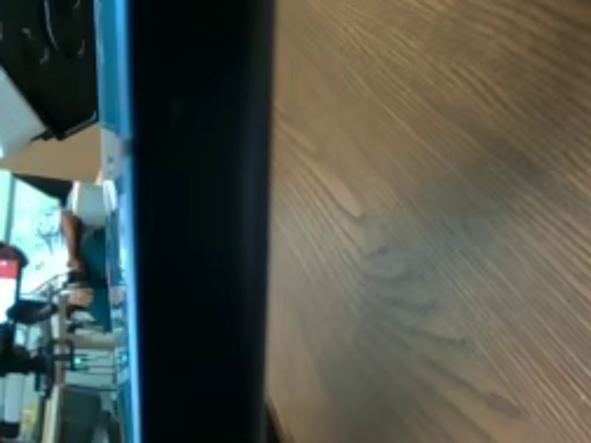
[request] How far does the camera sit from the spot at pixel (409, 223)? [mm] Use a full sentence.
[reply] The range from the camera to the spot at pixel (409, 223) is 429 millimeters.
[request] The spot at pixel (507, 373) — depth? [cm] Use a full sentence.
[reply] The range from the camera to the spot at pixel (507, 373) is 34.2 centimeters.
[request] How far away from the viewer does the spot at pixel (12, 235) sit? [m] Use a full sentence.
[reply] The spot at pixel (12, 235) appears at a camera distance of 3.342 meters.
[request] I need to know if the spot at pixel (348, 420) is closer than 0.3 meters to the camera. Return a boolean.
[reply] False
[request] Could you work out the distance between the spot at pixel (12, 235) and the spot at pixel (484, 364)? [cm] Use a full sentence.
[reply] distance from the spot at pixel (12, 235) to the spot at pixel (484, 364) is roughly 328.5 centimeters
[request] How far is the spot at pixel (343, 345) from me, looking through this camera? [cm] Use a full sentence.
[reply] The depth of the spot at pixel (343, 345) is 49.3 centimeters.
